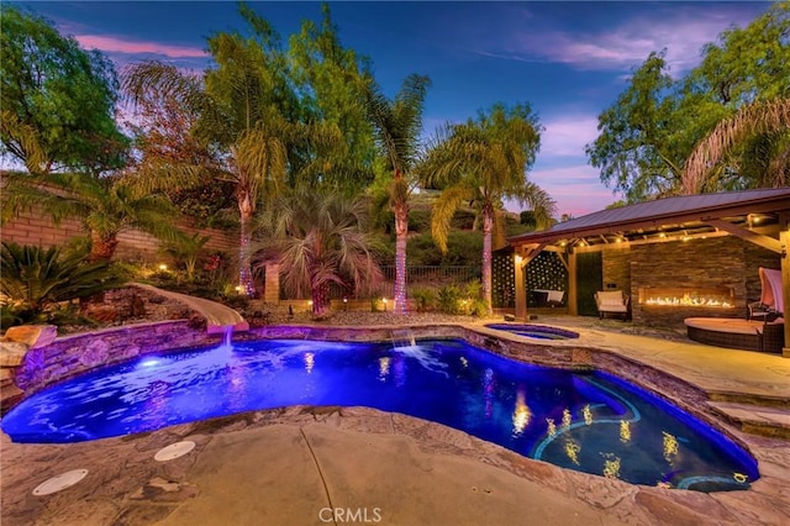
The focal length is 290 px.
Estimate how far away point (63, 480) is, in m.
1.77
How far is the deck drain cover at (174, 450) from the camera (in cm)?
209.2
